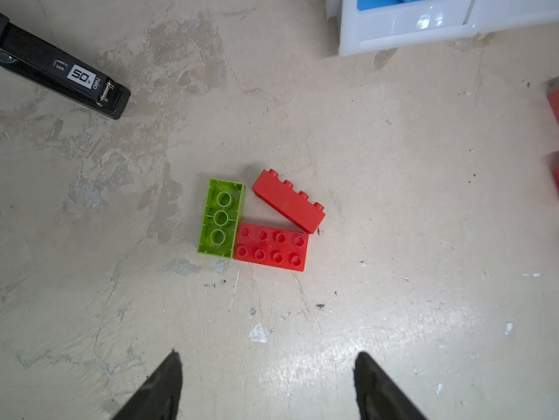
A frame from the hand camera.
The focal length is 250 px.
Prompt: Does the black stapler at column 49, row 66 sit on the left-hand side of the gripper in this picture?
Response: Yep.

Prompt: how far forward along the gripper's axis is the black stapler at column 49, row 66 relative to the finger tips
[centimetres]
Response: About 19.1 cm.

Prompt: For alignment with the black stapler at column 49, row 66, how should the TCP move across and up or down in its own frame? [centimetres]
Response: Left by 18.5 cm, then up by 9.9 cm.

